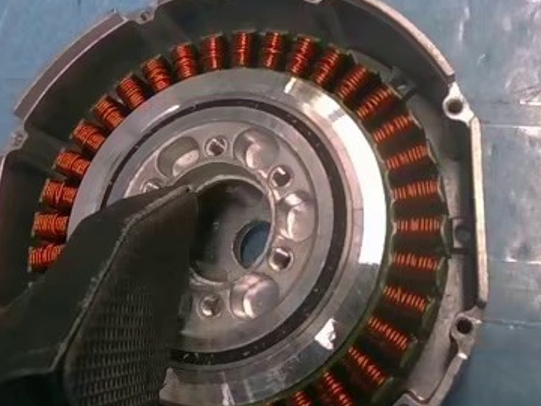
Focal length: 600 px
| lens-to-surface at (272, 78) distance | 108mm |
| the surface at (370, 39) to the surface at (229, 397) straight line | 70mm |
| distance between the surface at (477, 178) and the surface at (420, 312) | 24mm |
